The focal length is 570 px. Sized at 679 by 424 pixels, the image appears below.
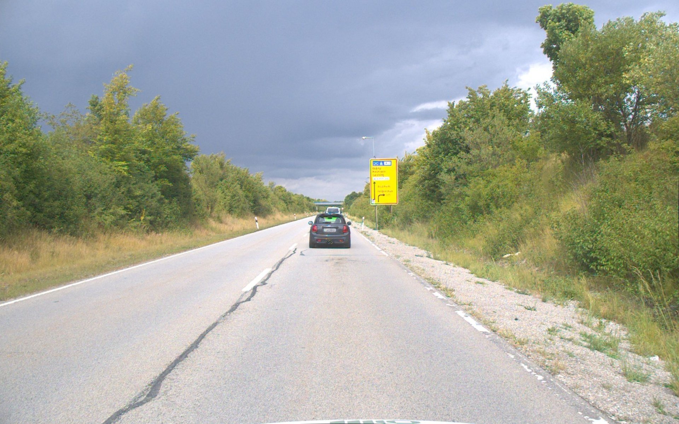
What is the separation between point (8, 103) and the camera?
2016cm

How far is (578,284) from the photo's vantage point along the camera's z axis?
11.9m

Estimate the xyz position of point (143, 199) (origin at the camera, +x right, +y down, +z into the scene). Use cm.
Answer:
(-1054, -46, 2983)

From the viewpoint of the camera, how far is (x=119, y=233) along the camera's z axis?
25.4 m

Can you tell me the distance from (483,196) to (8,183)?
1852 cm

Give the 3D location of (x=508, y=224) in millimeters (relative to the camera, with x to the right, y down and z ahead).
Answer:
(6236, 571, 21826)

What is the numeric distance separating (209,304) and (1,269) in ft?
27.3

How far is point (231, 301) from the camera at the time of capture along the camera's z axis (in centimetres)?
953

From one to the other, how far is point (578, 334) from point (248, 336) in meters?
4.41

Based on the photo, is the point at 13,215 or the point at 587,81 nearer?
the point at 13,215

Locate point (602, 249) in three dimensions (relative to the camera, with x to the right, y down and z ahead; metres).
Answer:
(5.34, 0.82, 11.83)

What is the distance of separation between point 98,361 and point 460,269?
12.4 meters

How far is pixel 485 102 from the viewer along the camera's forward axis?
33.2 m

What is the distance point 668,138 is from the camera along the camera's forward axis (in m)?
15.7

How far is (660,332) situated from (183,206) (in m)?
32.7

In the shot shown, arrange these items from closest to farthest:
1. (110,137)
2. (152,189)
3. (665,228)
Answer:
(665,228) < (110,137) < (152,189)

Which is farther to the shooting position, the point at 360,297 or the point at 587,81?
the point at 587,81

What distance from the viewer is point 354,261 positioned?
17.3 meters

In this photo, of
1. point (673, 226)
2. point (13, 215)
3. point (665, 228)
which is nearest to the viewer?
point (673, 226)

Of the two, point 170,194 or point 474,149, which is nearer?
point 474,149

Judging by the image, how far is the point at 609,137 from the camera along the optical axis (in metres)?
20.9

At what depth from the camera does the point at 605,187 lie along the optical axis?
14.2m

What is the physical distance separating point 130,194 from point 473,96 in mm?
20679
